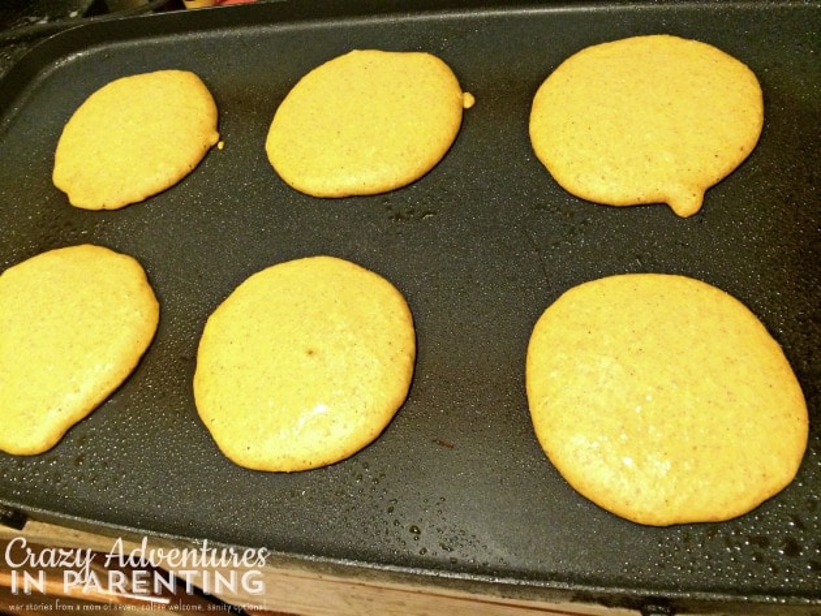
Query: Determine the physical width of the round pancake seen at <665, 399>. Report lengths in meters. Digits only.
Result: 0.115
